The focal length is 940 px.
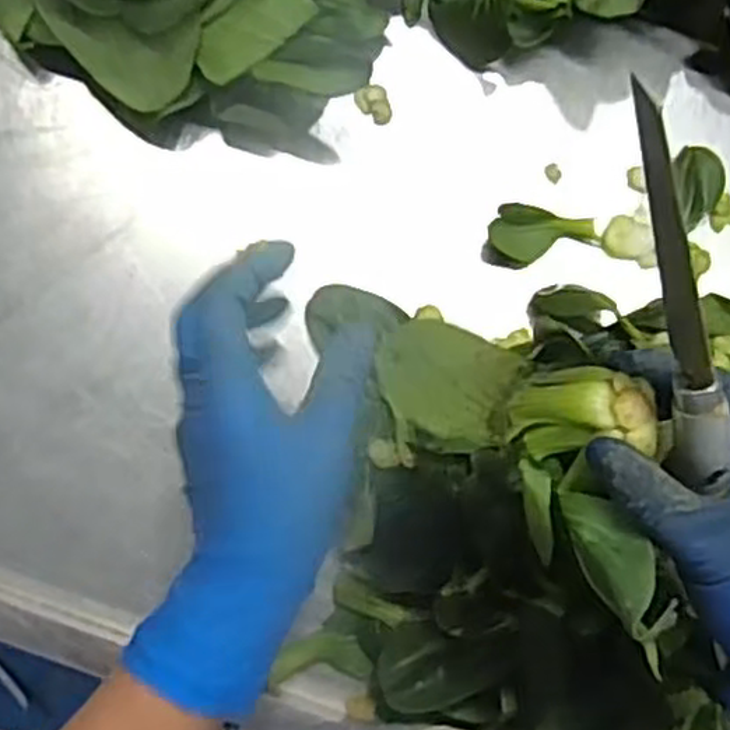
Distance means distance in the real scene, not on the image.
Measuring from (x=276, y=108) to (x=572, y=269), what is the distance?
18.6 cm

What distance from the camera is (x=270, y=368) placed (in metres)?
0.417

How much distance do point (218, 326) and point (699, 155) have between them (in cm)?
32.1

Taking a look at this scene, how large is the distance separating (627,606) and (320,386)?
137mm

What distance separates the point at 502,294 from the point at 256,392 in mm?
219

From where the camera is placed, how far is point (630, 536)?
1.103 ft

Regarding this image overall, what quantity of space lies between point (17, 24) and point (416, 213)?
0.230 meters

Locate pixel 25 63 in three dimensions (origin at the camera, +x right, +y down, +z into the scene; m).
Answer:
(-0.181, -0.162, 0.536)

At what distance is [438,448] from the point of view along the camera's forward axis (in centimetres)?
49.3

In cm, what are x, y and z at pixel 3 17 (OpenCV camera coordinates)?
(-18.6, -18.1, 51.8)

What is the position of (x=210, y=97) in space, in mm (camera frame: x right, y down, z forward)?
(-80, -142, 517)

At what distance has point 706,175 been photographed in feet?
1.743

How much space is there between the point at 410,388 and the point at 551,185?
0.150 metres

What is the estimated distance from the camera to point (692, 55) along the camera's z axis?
0.556 metres

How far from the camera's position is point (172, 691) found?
12.97 inches

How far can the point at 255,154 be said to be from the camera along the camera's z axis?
1.822 ft

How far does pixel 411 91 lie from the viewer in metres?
0.549

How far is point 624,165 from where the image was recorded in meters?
0.539
